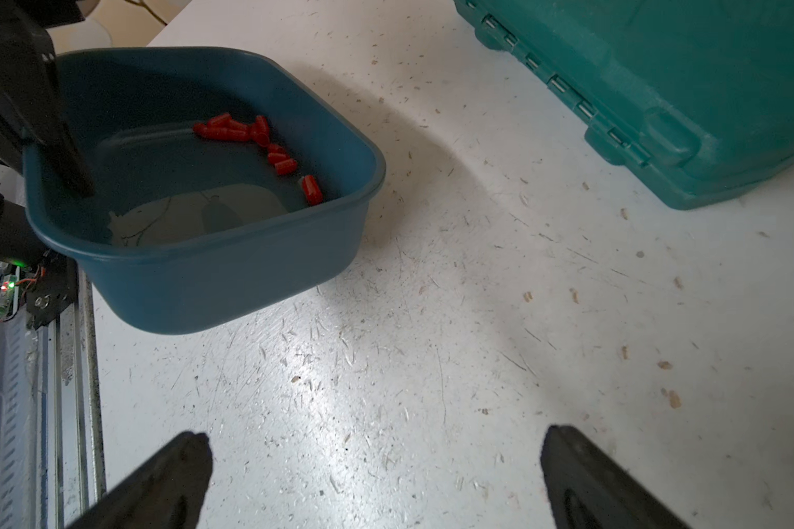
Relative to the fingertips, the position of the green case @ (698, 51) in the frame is higher.
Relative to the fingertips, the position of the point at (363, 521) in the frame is lower.
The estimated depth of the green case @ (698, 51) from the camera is 16.2cm.
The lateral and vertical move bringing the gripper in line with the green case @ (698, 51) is 15.2cm right and 9.5cm up.
